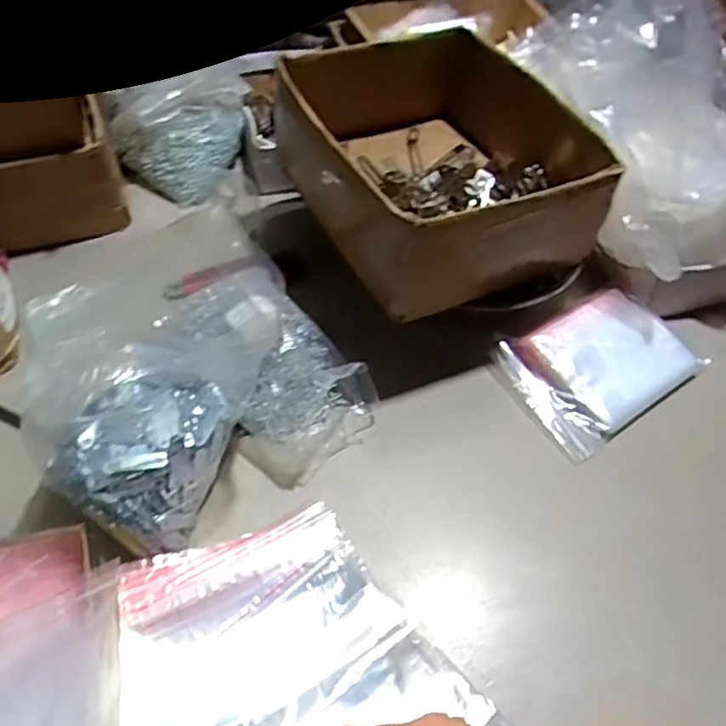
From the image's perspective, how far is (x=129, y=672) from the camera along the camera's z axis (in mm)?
479

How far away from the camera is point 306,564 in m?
0.53

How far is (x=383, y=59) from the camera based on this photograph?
2.601 feet

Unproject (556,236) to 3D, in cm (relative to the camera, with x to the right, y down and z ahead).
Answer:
(18.9, -12.4, 64.6)

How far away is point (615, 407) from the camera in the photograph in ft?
2.17

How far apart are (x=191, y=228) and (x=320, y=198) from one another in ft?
0.68

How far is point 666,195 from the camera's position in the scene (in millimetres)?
641

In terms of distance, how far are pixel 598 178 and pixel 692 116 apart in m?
0.18

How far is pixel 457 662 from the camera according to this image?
507 mm

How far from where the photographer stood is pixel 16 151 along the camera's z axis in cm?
67.5

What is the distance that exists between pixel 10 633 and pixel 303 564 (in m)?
0.21

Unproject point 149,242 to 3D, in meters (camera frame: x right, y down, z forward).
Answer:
(-0.259, -0.146, 0.799)

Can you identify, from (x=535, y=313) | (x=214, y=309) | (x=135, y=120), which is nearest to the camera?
(x=214, y=309)

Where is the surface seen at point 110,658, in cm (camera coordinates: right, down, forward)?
(-18.5, 21.6, 48.3)

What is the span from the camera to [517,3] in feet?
3.12

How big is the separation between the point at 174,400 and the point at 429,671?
29.9 cm

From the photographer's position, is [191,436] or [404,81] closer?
[191,436]

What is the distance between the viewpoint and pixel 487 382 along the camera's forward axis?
693 millimetres

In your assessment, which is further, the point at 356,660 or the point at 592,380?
the point at 592,380

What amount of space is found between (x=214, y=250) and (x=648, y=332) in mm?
508

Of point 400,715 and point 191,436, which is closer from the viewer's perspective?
point 400,715

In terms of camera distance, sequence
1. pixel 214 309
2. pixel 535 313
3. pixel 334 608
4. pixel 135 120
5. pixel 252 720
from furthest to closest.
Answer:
pixel 135 120 > pixel 535 313 > pixel 214 309 > pixel 334 608 > pixel 252 720

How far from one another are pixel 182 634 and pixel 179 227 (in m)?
0.49
